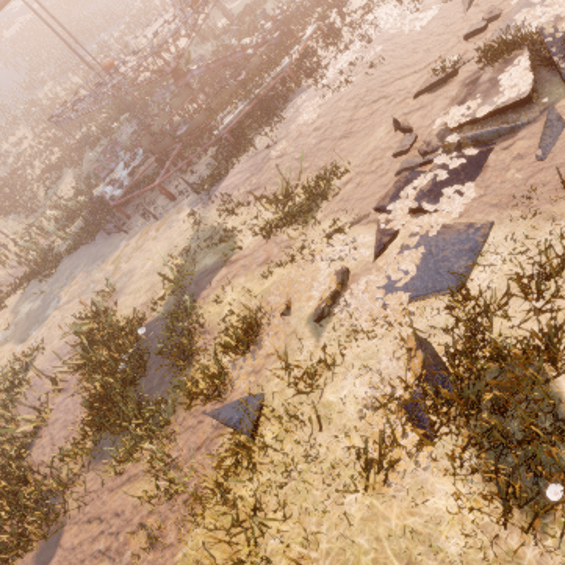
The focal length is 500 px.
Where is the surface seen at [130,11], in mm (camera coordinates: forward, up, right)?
(51494, 26412, -14204)

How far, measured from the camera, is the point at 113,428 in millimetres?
10784

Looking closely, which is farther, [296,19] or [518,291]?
[296,19]

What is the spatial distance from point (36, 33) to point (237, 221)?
223ft

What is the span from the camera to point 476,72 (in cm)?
1068

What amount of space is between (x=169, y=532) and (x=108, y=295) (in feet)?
33.1

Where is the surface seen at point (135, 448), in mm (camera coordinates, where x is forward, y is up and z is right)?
(9522, -2942, -2499)

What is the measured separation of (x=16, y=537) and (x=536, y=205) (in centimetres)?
1077

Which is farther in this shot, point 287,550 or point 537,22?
point 537,22

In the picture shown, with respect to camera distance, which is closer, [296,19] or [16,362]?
[16,362]

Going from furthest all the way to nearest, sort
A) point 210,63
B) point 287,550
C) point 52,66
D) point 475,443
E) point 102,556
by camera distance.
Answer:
1. point 52,66
2. point 210,63
3. point 102,556
4. point 287,550
5. point 475,443

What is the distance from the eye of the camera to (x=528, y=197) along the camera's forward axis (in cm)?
707

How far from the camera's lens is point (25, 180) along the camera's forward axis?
40214mm

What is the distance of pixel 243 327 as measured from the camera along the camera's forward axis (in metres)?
9.91

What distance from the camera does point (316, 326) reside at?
8364mm

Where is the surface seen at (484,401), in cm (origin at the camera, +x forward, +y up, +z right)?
(496, -124, 212)

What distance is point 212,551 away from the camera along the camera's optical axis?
6.43 m

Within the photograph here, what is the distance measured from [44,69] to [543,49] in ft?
180

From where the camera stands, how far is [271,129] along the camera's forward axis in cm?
1630

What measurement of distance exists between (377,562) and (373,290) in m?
4.47

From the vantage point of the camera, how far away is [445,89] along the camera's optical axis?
36.5 ft

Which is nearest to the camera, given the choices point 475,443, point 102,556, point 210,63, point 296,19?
point 475,443

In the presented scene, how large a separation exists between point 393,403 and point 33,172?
4077 cm
